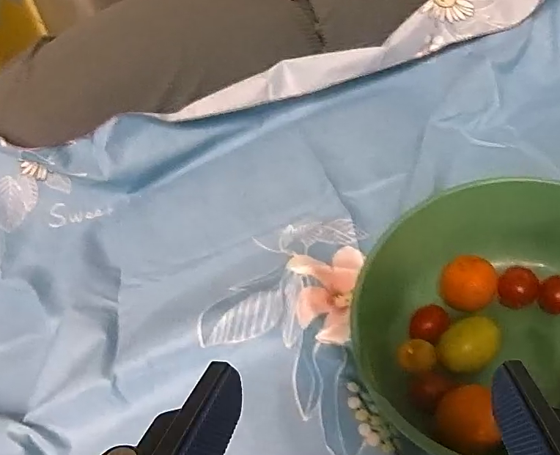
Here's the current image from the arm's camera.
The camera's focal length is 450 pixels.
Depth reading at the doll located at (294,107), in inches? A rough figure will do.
No doll in view, so I can't say.

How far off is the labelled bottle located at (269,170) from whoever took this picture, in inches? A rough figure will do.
The camera can't see the labelled bottle from here.

Is a blue flowered cloth visible? Write 1 for yes and 0 for no.
1

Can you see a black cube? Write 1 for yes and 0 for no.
0

